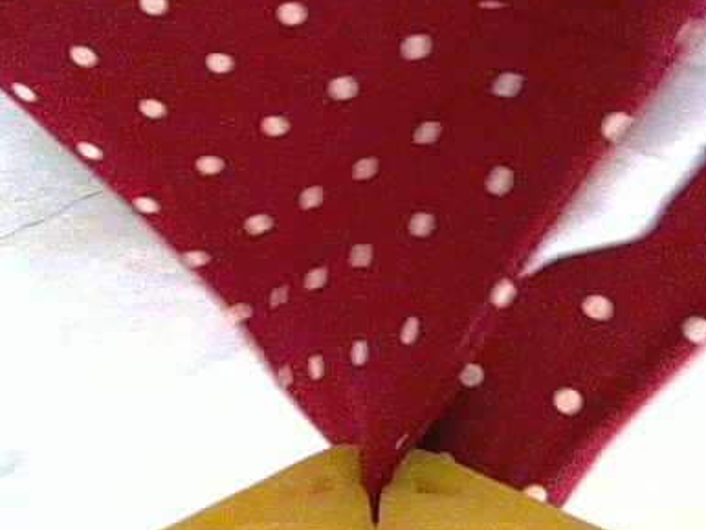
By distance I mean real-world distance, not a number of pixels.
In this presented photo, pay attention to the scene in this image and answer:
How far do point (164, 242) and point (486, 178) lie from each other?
0.057 meters

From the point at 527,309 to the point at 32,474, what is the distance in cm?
9.5

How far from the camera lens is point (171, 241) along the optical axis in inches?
4.78

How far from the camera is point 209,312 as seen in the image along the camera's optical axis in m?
0.133

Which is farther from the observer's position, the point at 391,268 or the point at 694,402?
the point at 694,402

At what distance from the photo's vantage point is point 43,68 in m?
0.101

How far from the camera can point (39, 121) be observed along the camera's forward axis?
0.108 m

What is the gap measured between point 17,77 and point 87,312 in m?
0.043

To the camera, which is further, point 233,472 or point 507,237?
point 233,472

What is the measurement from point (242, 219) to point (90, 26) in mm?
35

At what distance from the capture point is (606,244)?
0.111 metres

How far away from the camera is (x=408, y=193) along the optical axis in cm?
10.8

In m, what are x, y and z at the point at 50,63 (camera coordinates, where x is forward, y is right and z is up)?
(0.101, -0.043, 0.029)

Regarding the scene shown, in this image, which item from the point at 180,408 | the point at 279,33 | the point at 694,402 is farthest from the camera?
the point at 694,402

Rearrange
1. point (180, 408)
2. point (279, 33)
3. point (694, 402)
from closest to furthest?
point (279, 33) → point (180, 408) → point (694, 402)

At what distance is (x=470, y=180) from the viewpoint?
106 mm

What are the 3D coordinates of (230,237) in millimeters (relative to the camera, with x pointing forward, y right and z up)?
(112, -19, 4)

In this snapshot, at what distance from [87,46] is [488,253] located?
65 millimetres

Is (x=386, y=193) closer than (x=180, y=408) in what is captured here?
Yes

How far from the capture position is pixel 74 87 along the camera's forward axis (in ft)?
0.336

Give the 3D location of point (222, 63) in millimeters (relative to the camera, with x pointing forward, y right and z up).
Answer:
(101, -18, 29)

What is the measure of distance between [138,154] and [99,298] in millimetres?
32

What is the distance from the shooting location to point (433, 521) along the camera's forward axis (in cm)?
7.3
